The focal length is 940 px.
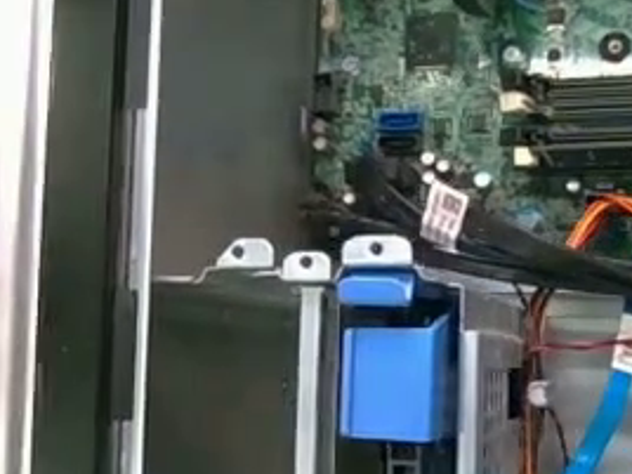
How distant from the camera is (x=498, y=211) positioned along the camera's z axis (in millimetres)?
355

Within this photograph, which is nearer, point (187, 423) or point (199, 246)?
point (199, 246)

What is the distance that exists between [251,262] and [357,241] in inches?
1.09

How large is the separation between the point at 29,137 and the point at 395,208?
0.232 m

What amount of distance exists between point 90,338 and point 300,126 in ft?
0.529

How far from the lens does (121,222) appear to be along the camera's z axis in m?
0.237

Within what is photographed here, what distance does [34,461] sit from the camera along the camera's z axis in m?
0.232

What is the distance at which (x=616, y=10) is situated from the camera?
1.144ft

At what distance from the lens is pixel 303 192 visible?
1.203ft

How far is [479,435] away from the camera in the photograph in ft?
0.731

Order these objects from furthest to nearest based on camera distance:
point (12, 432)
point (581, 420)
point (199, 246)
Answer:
point (12, 432)
point (581, 420)
point (199, 246)

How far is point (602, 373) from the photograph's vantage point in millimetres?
348

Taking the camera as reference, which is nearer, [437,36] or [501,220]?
[501,220]

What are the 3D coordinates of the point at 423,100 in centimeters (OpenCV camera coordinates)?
(4.3, -5.4, 37.3)

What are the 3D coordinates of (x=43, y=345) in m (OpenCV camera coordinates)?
(-0.065, 0.027, 0.235)

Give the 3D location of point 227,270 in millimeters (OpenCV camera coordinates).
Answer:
(-22, 9, 240)

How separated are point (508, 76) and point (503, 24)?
33 mm

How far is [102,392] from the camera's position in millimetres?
229

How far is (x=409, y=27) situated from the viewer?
0.379m

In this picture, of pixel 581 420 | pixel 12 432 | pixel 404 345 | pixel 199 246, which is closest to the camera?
pixel 404 345

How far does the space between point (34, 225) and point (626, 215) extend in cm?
28.2

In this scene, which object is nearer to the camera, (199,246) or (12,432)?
(199,246)

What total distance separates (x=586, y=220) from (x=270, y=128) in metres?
0.114
